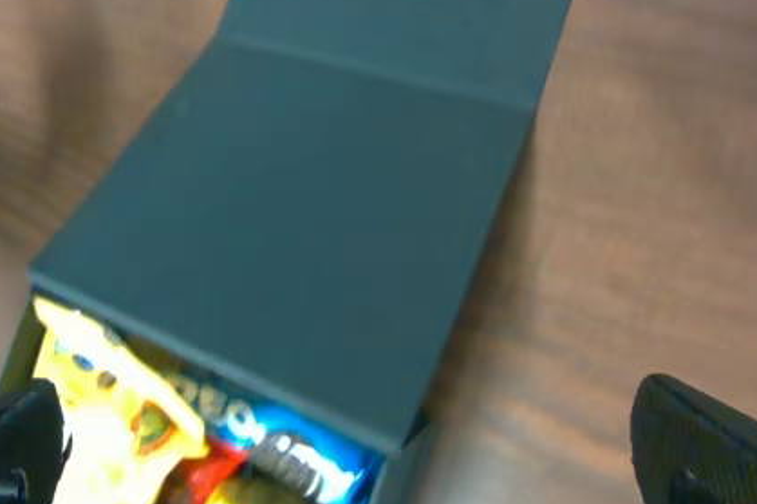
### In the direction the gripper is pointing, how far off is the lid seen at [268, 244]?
17.3 centimeters.

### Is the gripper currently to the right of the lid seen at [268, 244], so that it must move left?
Yes.

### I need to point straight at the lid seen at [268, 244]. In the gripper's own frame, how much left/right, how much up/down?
Left by 3.4 centimeters; down by 6.0 centimeters.

